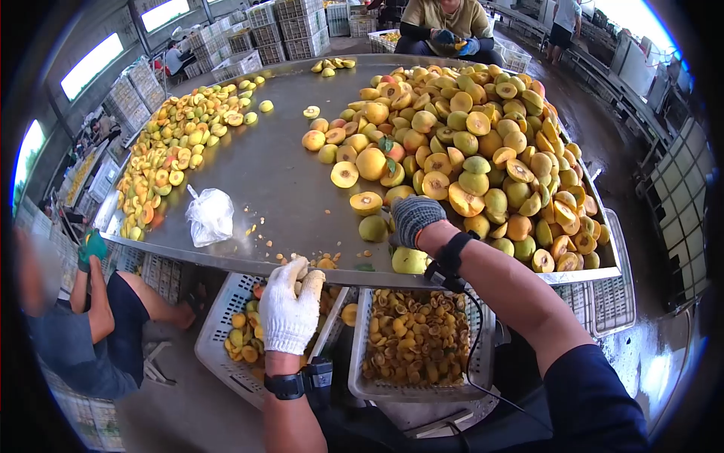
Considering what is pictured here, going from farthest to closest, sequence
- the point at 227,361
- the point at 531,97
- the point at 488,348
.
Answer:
the point at 227,361
the point at 488,348
the point at 531,97

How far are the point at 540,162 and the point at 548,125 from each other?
0.13m

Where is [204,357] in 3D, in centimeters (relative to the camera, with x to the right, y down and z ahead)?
(-48.5, 37.9, 48.1)

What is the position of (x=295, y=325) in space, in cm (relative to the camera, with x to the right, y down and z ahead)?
(-9.1, 12.1, 26.3)

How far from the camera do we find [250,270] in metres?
0.41

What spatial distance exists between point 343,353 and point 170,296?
0.89 m

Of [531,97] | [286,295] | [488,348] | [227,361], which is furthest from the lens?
[227,361]

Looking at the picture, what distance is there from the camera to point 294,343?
0.840 ft

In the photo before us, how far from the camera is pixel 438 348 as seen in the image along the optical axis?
579mm

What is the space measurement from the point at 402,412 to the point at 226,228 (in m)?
0.81

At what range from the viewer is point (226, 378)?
47.0 cm

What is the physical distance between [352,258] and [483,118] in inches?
16.77

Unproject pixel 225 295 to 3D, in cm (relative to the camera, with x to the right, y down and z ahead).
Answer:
(-42.7, 19.9, 57.9)

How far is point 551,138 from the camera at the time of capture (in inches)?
15.80

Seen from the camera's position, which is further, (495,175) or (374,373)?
(374,373)

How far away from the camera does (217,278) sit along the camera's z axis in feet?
2.90

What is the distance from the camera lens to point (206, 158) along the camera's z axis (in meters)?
0.70

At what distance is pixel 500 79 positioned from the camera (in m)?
0.45

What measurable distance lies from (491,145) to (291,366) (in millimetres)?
557

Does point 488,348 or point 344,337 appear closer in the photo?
point 488,348

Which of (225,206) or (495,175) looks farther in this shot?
(225,206)

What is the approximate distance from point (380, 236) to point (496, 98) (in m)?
0.47

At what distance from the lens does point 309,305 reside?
0.931ft
